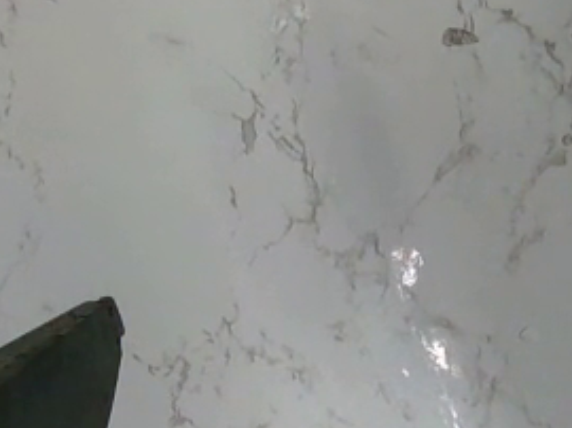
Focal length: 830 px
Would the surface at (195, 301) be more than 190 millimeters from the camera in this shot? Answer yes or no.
Yes
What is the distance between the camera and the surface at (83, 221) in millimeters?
About 286 millimeters
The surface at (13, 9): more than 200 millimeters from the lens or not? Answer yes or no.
Yes
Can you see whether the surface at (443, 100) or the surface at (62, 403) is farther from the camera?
The surface at (443, 100)
